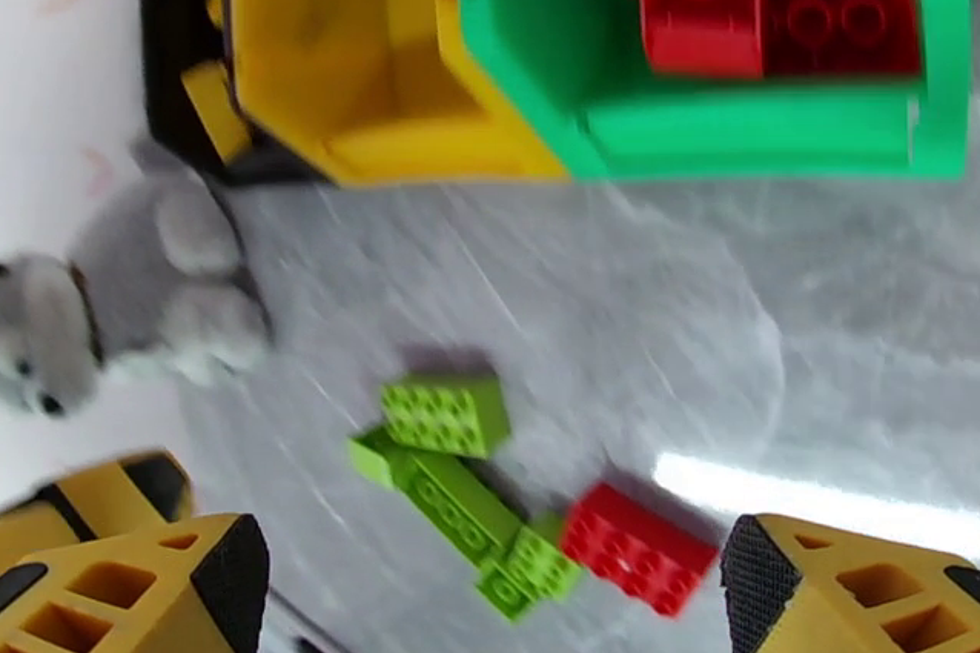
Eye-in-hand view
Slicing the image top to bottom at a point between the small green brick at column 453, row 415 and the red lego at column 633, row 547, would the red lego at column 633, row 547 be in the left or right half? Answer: Right
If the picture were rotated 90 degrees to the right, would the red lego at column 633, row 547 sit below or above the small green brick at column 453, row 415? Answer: Below
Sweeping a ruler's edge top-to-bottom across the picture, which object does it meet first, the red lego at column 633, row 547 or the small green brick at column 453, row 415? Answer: The small green brick
